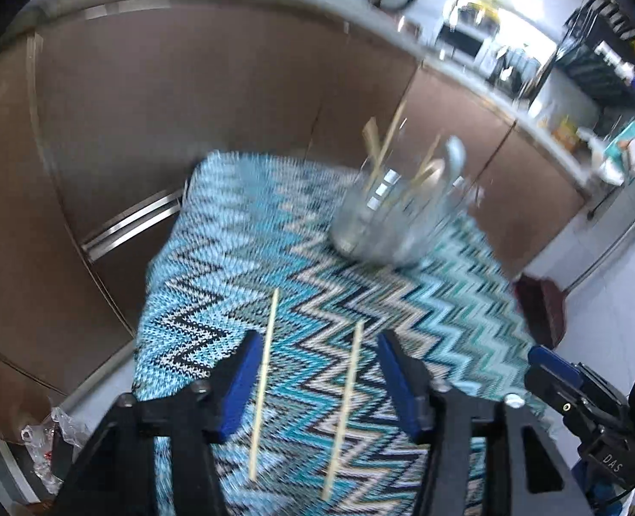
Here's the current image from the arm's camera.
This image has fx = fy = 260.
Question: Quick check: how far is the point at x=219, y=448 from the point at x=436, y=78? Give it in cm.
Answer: 121.4 cm.

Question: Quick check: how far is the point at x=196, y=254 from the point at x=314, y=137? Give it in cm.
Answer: 49.9 cm.

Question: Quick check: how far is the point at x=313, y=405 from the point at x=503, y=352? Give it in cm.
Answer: 31.5 cm.

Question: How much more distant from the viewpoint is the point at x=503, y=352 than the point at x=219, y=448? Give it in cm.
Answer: 15.5 cm.

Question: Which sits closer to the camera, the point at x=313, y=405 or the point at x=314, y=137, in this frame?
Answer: The point at x=313, y=405.

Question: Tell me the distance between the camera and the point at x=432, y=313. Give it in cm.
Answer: 32.5 cm.

